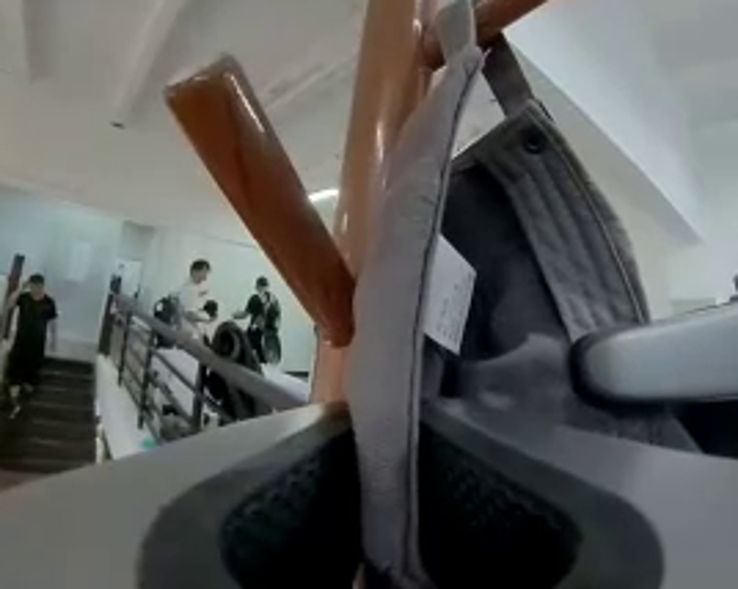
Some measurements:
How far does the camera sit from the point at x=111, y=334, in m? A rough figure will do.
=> 5.20 m
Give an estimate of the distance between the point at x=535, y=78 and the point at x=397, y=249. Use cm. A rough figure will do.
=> 144 cm
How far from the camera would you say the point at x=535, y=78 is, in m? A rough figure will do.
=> 1.22 m
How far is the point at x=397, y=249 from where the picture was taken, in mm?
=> 102 mm
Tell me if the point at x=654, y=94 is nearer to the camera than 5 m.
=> yes
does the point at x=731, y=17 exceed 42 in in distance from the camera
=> yes
